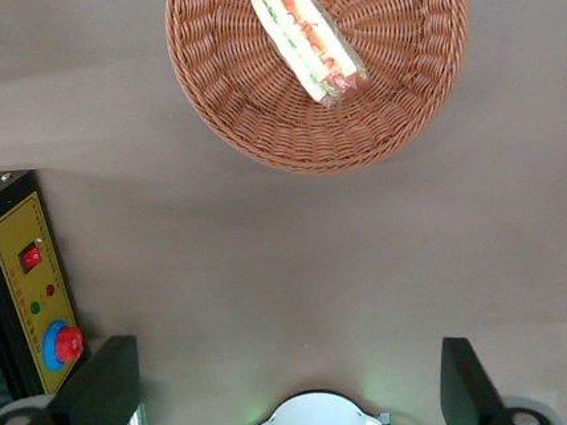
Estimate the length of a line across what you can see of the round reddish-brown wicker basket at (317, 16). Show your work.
Actual size: about 28.7 cm
Opposite edges: (167, 16), (466, 16)
Apparent size = 466 - 167 = 299 px
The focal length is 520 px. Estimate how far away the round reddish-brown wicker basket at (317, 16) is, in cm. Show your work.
Distance = focal length * actual size / apparent size = 520 * 28.7 / 299 = 49.9 cm
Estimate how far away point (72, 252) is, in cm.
64.4
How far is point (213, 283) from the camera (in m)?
0.665
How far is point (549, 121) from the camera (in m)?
0.595
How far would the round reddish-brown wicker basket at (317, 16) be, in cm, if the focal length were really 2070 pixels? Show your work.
Distance = focal length * actual size / apparent size = 2070 * 28.7 / 299 = 198.7 cm
